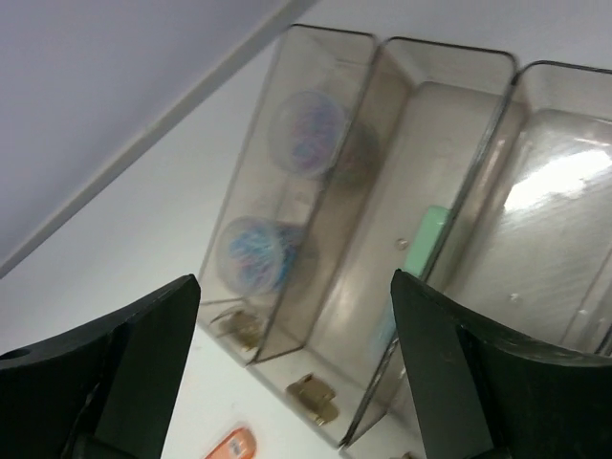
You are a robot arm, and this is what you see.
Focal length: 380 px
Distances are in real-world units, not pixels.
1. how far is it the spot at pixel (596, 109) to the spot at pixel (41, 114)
499 mm
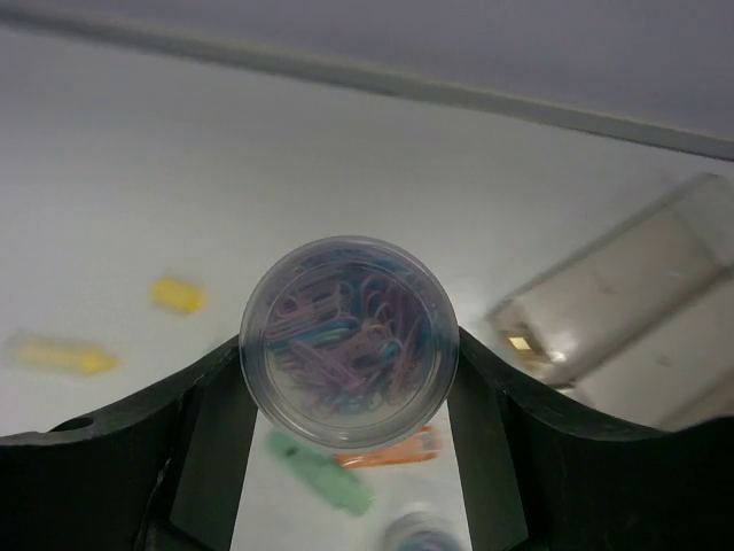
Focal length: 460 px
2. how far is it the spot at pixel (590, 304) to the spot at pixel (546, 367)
76 mm
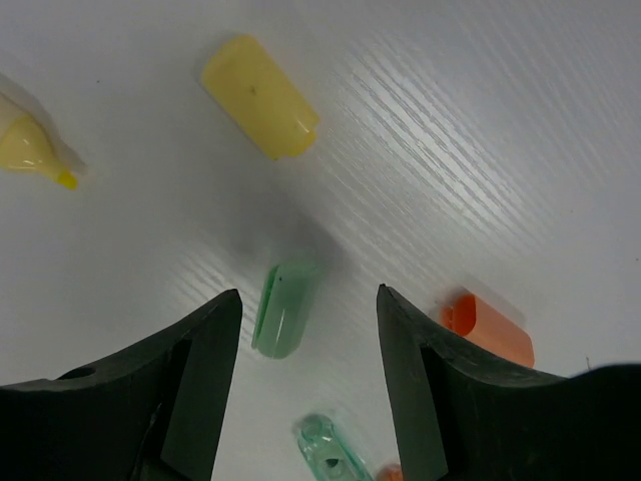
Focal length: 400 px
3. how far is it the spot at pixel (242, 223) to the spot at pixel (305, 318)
48 mm
